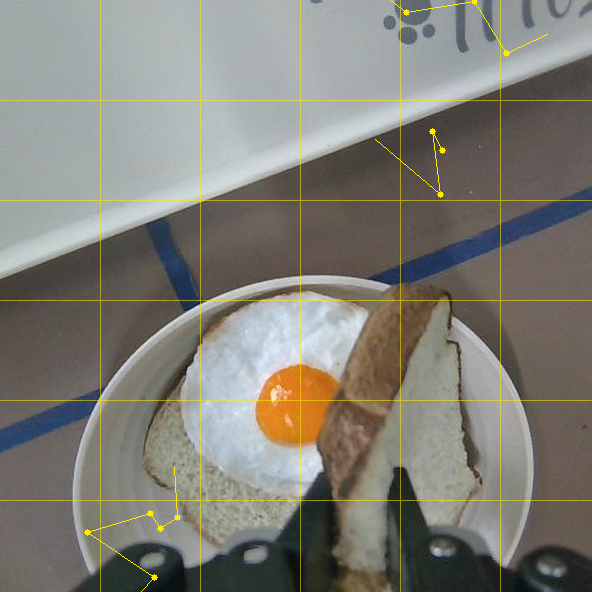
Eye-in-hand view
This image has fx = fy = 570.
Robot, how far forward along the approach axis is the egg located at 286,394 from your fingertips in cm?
6.7 cm along the approach axis.
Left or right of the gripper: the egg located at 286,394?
Left for the egg located at 286,394.
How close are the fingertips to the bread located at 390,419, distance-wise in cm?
About 3.3 cm from the bread located at 390,419.
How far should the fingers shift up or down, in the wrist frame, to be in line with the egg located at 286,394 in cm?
Nudge it 1.4 cm up.
